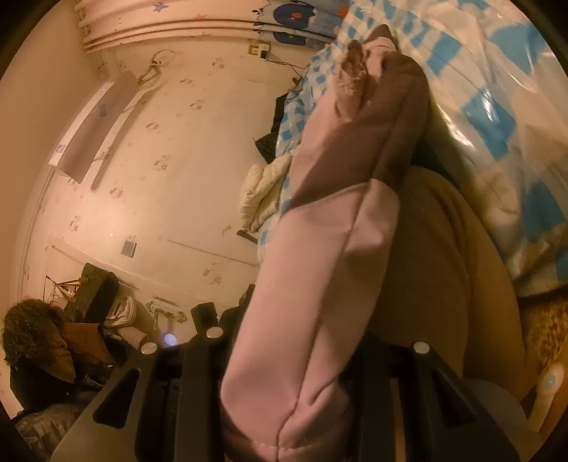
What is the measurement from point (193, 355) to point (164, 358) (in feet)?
0.048

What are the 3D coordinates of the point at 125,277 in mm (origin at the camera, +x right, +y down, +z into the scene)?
(-861, 208, 935)

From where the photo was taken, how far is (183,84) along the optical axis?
4.247ft

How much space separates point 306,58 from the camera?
111.4 centimetres

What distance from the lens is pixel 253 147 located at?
1239mm

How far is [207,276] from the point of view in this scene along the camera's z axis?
1.039 m

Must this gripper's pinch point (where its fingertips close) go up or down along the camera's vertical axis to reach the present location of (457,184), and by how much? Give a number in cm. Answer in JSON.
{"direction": "up", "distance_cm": 8.7}

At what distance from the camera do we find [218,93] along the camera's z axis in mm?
1315

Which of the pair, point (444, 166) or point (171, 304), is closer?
point (444, 166)

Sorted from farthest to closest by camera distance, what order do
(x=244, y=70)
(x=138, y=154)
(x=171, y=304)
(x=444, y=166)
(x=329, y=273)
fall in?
(x=244, y=70) > (x=138, y=154) > (x=171, y=304) > (x=444, y=166) > (x=329, y=273)

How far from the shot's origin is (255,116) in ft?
4.268

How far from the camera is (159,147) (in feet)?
3.751

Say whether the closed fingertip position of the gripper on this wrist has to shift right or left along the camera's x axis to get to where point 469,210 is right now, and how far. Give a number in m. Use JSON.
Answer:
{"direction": "right", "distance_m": 0.159}

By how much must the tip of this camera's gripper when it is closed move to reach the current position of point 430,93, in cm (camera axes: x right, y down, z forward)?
(14.2, -17.9, 1.3)

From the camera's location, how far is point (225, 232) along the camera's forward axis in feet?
3.609

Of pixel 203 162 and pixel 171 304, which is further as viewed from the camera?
pixel 203 162

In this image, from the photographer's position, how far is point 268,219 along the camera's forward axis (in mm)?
904

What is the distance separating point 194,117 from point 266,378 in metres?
1.584

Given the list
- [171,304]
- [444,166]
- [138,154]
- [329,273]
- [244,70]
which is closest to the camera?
[329,273]

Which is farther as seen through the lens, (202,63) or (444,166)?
(202,63)

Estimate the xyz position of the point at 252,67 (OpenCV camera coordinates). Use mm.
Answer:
(-248, -1288, 1262)

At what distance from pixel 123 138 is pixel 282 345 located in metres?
1.710

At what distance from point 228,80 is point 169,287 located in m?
1.555

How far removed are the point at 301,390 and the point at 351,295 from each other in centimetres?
3.7

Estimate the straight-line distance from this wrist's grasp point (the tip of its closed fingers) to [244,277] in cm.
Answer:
97.9

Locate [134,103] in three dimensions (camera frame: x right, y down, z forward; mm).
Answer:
(-1202, -1074, 1176)

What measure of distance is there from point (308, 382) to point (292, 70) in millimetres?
1738
